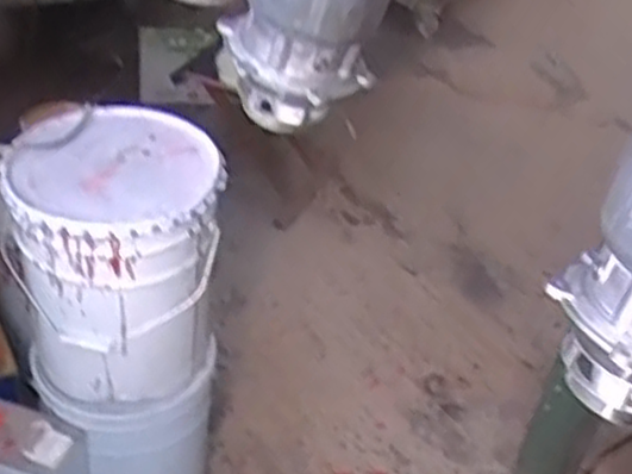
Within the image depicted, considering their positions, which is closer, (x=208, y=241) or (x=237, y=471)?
(x=208, y=241)

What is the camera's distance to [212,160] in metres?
1.25

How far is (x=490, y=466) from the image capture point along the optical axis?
70.32 inches

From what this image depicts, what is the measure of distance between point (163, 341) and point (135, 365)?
0.05 metres

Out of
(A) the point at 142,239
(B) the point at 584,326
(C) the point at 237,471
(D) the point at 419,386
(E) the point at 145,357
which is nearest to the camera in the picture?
(B) the point at 584,326

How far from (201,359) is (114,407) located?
6.27 inches

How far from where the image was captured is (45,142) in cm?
126.1

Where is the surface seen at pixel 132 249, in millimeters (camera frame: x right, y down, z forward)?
(-237, 16, 1154)

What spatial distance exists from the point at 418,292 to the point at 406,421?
405 mm

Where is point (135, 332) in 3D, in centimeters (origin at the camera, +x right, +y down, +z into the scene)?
(-25.6, 13.6, 126.7)

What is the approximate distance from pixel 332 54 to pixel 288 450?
3.697 ft

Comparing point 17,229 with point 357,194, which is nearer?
point 17,229

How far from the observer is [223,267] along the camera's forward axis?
2.18 meters

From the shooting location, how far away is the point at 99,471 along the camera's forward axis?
1.43 m

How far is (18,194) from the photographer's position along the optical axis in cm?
117.1

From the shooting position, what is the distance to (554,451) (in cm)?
132.3

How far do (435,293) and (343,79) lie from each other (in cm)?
137.7

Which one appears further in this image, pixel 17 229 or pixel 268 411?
pixel 268 411

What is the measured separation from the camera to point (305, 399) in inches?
73.76

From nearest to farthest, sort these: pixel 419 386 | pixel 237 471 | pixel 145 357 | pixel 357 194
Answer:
1. pixel 145 357
2. pixel 237 471
3. pixel 419 386
4. pixel 357 194

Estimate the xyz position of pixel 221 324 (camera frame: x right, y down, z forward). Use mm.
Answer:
(-218, 203, 2074)

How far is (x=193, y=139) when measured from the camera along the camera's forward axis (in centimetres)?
129.2

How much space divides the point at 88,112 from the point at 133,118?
0.07m
